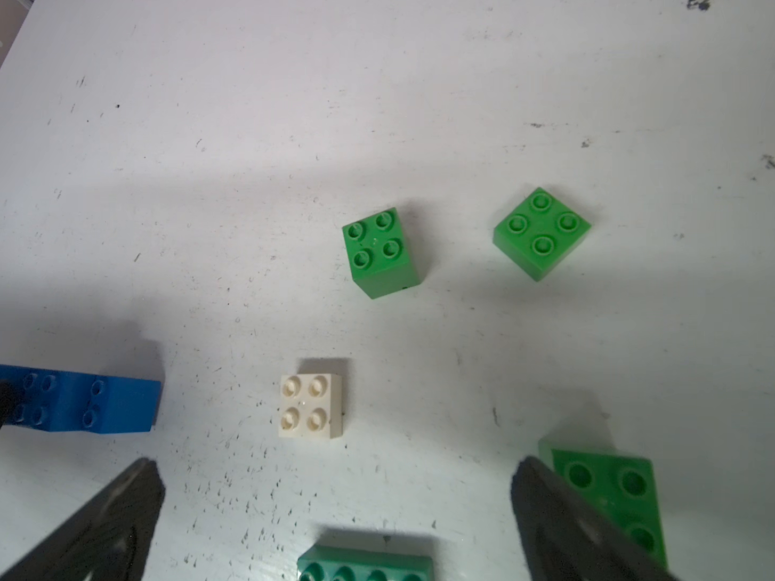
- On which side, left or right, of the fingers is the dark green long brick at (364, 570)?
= right
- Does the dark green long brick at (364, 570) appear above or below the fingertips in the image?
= Below
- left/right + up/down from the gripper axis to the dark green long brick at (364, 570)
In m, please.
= 0.012 to the right, 0.104 down
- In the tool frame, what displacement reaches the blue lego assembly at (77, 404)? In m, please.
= 0.159 to the left, 0.077 down, 0.097 forward
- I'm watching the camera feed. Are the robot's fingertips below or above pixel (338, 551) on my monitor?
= Above
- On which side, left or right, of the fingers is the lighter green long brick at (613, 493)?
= right
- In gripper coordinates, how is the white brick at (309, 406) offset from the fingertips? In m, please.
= 0.016 to the left, 0.063 down, 0.084 forward
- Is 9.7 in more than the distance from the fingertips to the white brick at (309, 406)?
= Yes
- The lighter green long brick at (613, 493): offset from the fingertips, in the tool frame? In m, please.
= 0.099 to the right, 0.037 down, 0.021 forward
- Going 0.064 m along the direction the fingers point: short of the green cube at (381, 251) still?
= Yes
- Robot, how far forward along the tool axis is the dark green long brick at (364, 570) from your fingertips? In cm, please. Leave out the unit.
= 3.0
